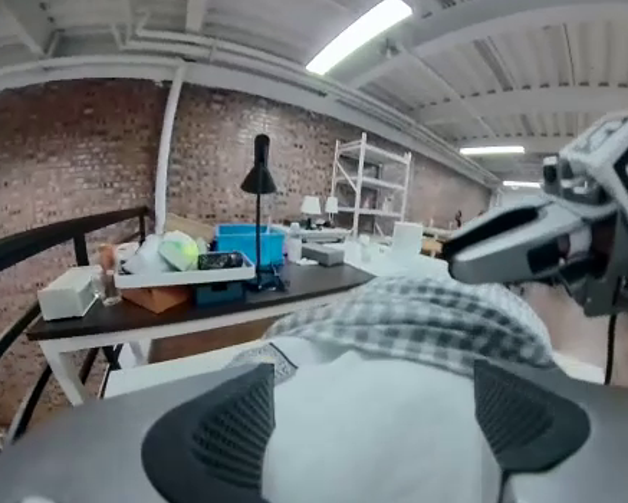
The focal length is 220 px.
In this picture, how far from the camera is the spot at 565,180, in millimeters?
90mm
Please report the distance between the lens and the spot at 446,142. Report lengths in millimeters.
3354mm
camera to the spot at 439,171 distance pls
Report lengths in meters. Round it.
4.19m
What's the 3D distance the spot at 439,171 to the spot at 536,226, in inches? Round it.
204in
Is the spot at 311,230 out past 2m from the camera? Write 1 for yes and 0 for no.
1
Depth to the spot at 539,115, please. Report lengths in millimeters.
1881mm
